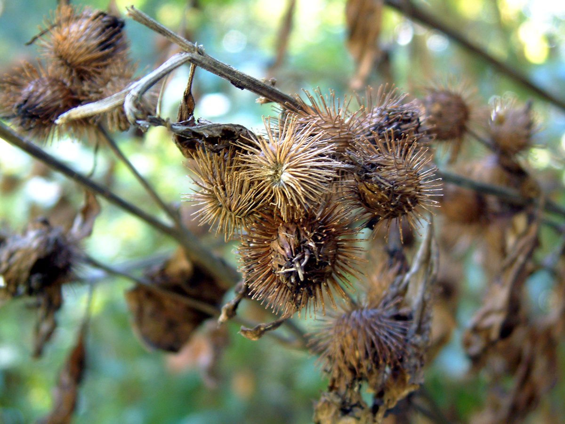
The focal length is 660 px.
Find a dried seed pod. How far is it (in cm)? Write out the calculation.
Pixel: (299, 259)
Endpoints: (245, 278), (355, 238)
Size in the image = sqrt((355 - 245)**2 + (278 - 238)**2) = 117 px
True size ~ 2.2 cm
Distance = focal length * true size / size in the image = 660 * 2.2 / 117 = 12.4 cm
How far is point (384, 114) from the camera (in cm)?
13.0
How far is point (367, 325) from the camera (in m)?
0.141
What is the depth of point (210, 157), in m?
0.121
